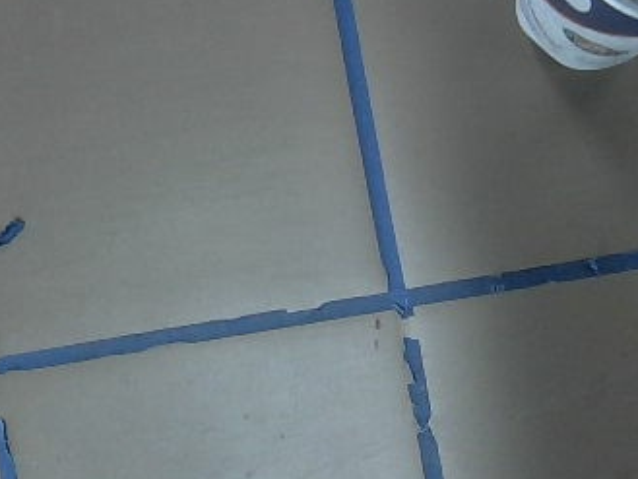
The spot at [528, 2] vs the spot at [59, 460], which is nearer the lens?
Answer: spot at [528, 2]
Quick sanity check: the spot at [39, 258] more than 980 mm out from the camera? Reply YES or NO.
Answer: NO
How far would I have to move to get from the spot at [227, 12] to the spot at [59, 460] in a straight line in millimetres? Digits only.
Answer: 267
